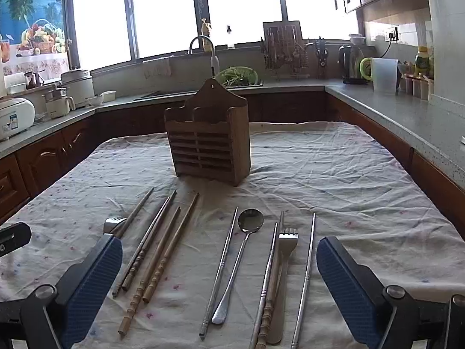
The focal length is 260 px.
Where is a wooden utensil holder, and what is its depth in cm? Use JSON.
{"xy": [208, 132], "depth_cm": 46.2}
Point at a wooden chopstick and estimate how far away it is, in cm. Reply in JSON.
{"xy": [130, 313], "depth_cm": 22.4}
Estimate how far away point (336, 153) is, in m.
0.55
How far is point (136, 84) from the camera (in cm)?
206.6
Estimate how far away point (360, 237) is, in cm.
28.8
